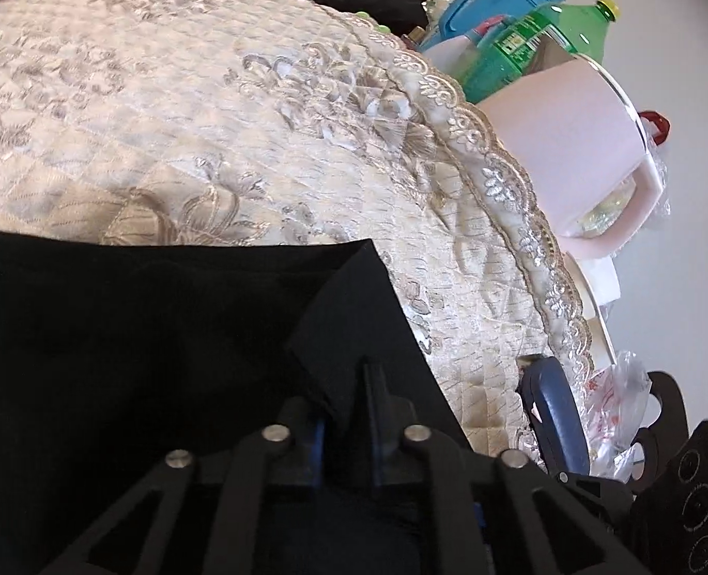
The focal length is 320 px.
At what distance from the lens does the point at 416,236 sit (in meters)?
0.223

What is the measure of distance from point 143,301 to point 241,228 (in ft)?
0.207

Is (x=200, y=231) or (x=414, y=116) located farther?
(x=414, y=116)

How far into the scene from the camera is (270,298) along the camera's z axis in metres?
0.113

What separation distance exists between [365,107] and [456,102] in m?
0.078

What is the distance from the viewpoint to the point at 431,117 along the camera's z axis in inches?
8.98

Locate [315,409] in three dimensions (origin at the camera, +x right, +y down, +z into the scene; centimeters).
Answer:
(-1.1, 3.5, 8.5)

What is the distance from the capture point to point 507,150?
20.3cm

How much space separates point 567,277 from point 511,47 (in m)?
0.246

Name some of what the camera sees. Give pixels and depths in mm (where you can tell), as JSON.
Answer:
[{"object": "pink paper roll", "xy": [572, 140], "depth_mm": 183}, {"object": "green bottle", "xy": [531, 47]}, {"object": "plastic bag", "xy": [613, 398]}, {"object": "black pants", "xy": [117, 346], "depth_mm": 78}, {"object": "cream quilted cover", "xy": [195, 114], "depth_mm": 148}]

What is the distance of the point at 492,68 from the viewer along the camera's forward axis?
0.875 feet

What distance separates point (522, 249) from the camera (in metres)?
0.221

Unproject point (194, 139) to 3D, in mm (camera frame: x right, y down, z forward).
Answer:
(-85, -80, 141)

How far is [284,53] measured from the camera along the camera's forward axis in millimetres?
221

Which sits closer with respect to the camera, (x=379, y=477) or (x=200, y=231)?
(x=379, y=477)

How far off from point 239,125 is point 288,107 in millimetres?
53

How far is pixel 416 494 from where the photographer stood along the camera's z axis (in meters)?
0.060

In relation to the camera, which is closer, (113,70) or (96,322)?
(96,322)
